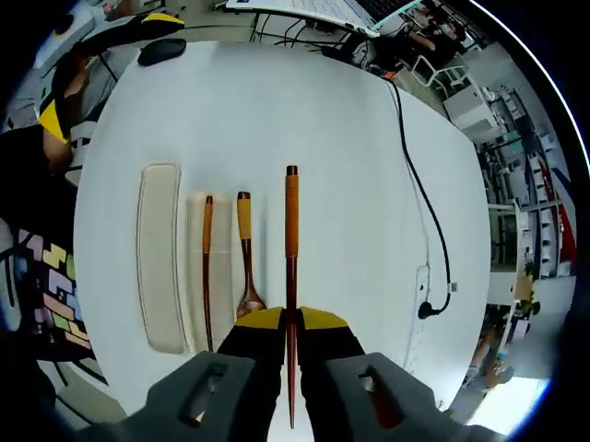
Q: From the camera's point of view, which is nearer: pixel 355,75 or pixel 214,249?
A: pixel 214,249
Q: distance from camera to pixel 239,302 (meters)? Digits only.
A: 0.206
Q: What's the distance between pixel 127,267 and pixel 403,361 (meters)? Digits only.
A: 0.496
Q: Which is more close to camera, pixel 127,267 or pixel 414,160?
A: pixel 127,267
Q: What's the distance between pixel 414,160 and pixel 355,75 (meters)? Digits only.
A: 0.224
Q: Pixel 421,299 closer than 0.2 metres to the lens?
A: no
